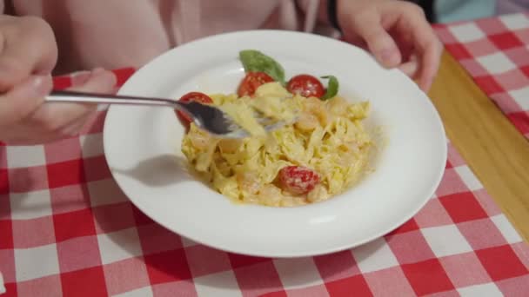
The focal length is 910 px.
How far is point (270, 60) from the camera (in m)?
0.81
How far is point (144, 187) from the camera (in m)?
0.68
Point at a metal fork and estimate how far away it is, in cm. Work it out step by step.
Location: (192, 109)
Edge pixels: (51, 92), (281, 125)
Size in pixels = sqrt((281 - 51)^2 + (125 - 92)^2) = 232 px
Real size ≈ 17.1 cm
Distance = focal length * real size / size in pixels = 910 * 17.1 / 232 = 67.1 cm
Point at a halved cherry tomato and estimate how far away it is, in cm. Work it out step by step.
Location: (297, 179)
Edge pixels: (279, 178), (319, 181)
Size in pixels = sqrt((319 - 279)^2 + (181 - 178)^2) = 40 px
Real size ≈ 3.2 cm
Distance = focal length * real size / size in pixels = 910 * 3.2 / 40 = 72.8 cm
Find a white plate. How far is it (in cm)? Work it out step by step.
Location: (274, 226)
Edge pixels: (104, 140), (444, 158)
Size in pixels = sqrt((444 - 104)^2 + (158 - 140)^2) = 340 px
Real size ≈ 26.7 cm
Distance = focal length * real size / size in pixels = 910 * 26.7 / 340 = 71.5 cm
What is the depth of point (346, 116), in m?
0.78
